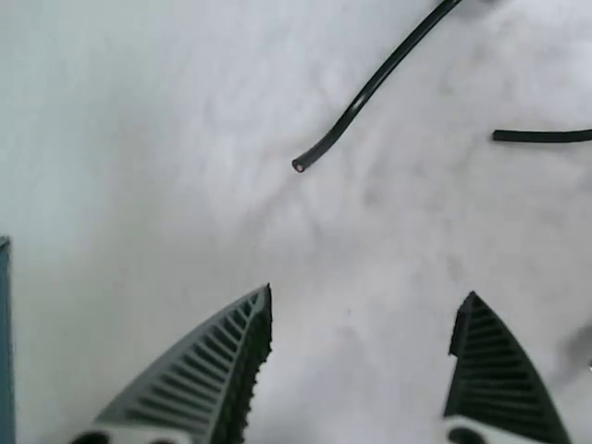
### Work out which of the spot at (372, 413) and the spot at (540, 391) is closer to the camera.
That would be the spot at (540, 391).

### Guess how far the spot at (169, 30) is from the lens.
Roughly 18.5 centimetres from the viewpoint.

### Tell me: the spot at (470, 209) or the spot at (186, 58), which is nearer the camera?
The nearer one is the spot at (470, 209).

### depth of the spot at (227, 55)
The depth is 17.9 centimetres.

